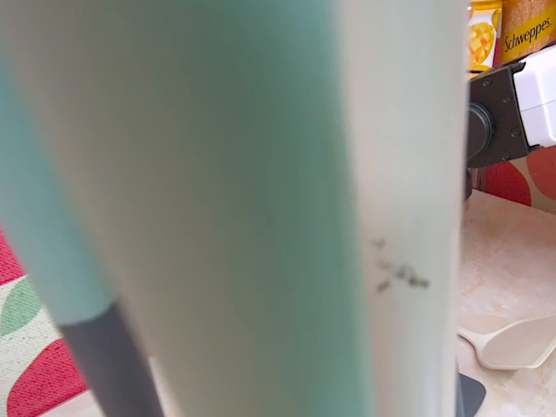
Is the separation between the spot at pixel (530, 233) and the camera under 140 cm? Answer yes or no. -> Yes.
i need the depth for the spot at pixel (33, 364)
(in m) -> 0.531 m.
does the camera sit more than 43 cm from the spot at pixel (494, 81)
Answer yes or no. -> No.
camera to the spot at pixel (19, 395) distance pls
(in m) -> 0.528 m.
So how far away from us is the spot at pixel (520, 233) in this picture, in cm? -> 63.7 cm.
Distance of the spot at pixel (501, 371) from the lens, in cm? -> 41.2 cm.
